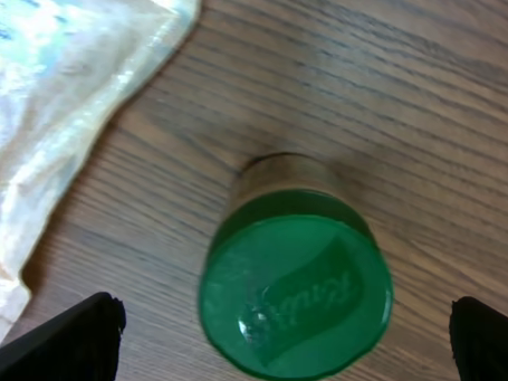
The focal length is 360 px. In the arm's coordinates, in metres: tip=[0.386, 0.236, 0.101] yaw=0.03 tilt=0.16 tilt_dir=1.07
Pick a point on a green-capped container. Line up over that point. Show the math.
Green-capped container: pixel (298, 289)
Spot straight below the gripper: (288, 271)
Error right in the picture ≈ 0.004 m
Error up in the picture ≈ -0.007 m
Picture right, in the arm's axes = (cos(yaw), sin(yaw)) = (cos(0.03), sin(0.03)) = (1.000, 0.030)
Picture up, in the arm's axes = (-sin(yaw), cos(yaw)) = (-0.030, 1.000)
Move = error right * picture right + error up * picture up = 0.004 * (1.000, 0.030) + (-0.007) * (-0.030, 1.000) = (0.004, -0.007) m
Goal = tip + move = (0.386, 0.236) + (0.004, -0.007) = (0.390, 0.229) m
Distance to move = sqrt(0.004^2 + (-0.007)^2) = 0.008 m
Lined up to begin with (within 0.02 m)? 0.008 < 0.02, so yes
